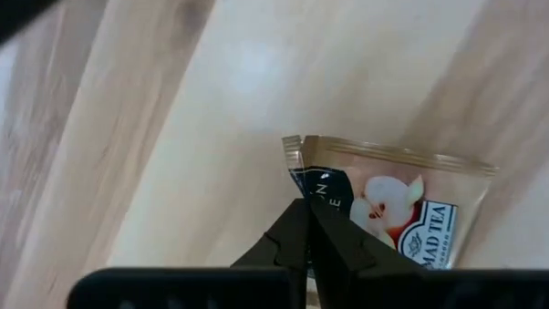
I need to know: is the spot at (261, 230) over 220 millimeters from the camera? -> nope
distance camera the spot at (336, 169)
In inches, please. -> 4.4
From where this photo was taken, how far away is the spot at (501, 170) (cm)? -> 10.1
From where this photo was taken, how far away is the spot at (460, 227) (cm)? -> 10.6
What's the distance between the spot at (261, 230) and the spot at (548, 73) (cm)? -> 11.6
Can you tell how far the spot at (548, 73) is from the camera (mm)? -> 94
